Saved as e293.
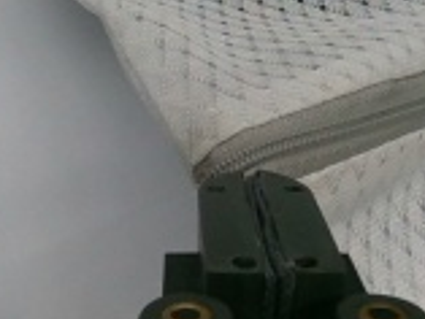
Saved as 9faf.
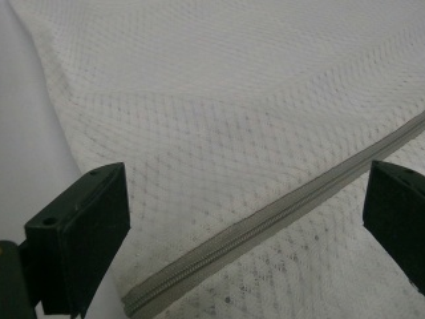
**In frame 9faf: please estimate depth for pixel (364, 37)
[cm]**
22.8 centimeters.

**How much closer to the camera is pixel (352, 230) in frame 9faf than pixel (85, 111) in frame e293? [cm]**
6.4 centimeters.

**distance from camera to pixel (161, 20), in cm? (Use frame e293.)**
17.4 centimeters.

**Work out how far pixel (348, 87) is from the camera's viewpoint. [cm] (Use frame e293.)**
15.7 centimeters.

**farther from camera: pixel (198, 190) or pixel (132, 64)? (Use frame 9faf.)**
Pixel (132, 64).

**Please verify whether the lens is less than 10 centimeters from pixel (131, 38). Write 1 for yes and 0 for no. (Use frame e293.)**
0

